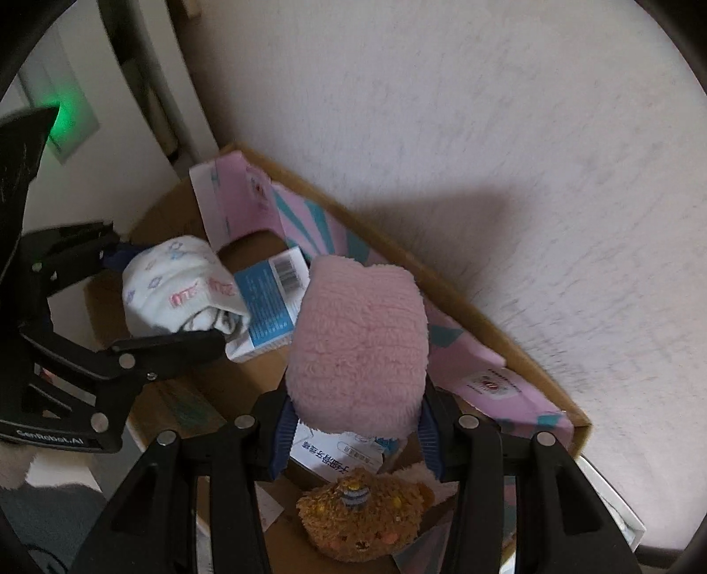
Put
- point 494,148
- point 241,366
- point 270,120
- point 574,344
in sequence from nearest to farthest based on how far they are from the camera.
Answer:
point 494,148, point 574,344, point 270,120, point 241,366

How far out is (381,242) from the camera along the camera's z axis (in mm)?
166

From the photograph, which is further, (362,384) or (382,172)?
(382,172)

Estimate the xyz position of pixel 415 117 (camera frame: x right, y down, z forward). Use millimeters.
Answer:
(26, -71, 90)

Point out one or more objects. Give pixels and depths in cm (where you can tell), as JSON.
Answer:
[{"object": "blue-and-white packet", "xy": [270, 300]}, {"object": "pink fluffy sock", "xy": [358, 340], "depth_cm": 10.2}, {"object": "brown plush toy", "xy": [363, 521]}, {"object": "white carton", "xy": [336, 455]}]

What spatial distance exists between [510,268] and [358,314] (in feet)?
0.232

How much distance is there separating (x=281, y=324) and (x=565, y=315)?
0.603ft

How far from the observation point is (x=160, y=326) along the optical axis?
12.3cm

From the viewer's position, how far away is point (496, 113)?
0.065 meters

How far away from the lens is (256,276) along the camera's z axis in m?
0.216

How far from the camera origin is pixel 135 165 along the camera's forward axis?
0.190 m

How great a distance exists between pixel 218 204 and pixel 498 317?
231mm

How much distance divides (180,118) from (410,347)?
0.880 ft

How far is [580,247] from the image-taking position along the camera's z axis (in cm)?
7.2

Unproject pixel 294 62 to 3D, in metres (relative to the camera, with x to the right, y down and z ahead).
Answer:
(-0.029, -0.122, 0.103)

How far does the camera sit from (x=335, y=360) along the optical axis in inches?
4.00

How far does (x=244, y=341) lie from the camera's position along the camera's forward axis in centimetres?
19.9
